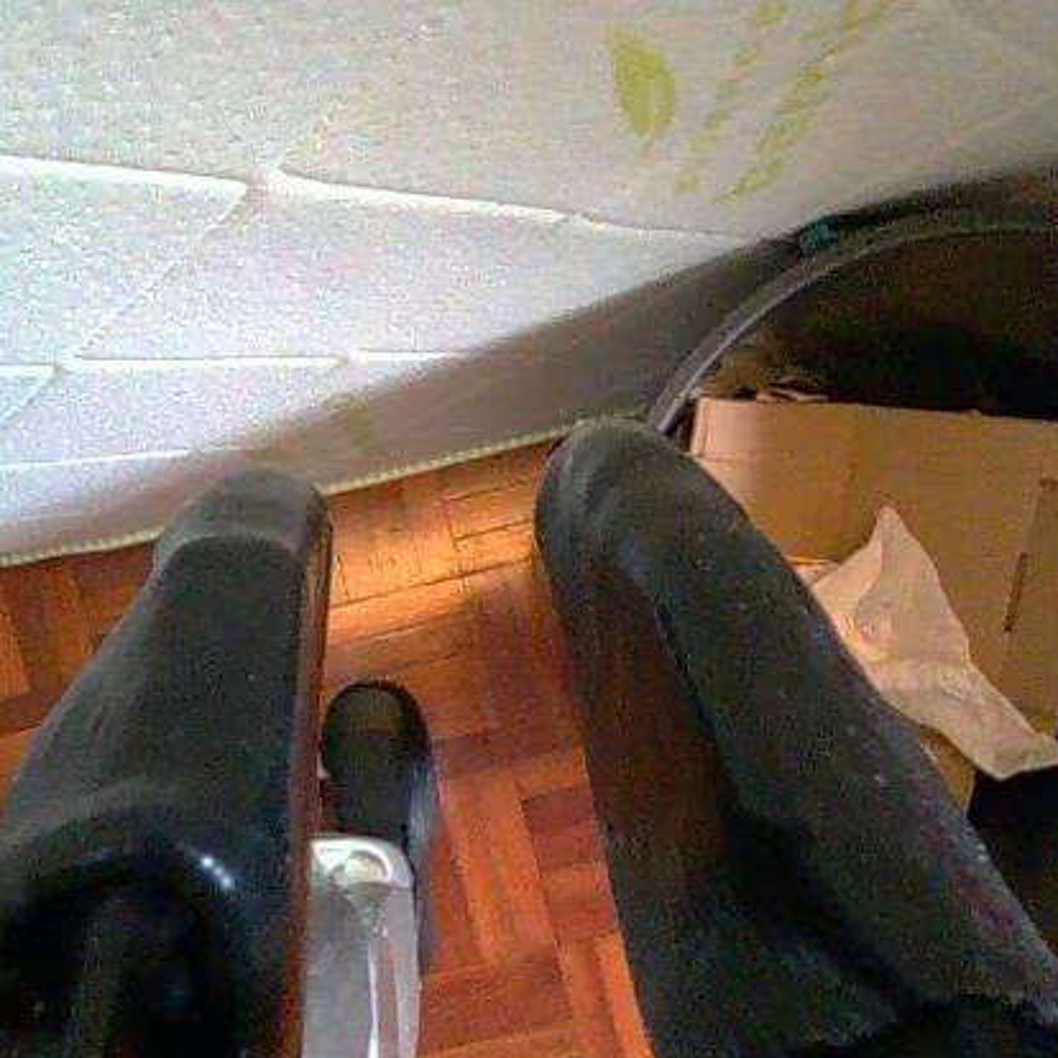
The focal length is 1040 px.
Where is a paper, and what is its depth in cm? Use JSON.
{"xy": [885, 601], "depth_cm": 47.6}
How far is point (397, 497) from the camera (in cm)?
69.3
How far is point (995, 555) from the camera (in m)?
0.46
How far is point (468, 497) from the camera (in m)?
0.69
